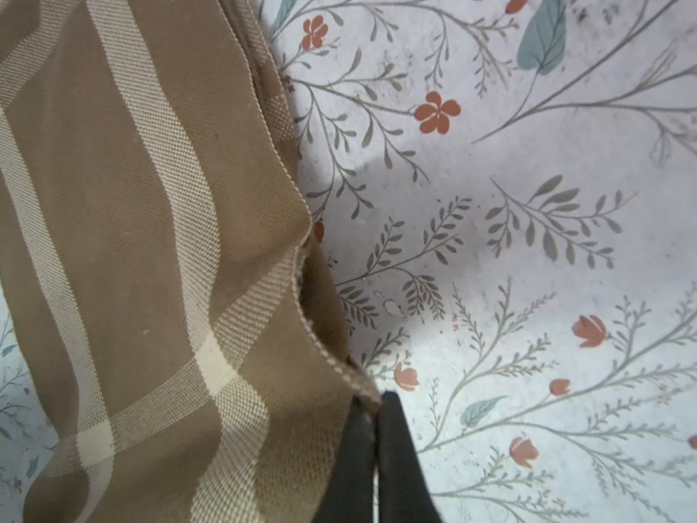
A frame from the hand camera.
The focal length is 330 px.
Right now, the brown cloth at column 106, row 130 is 230 millimetres from the gripper tips.
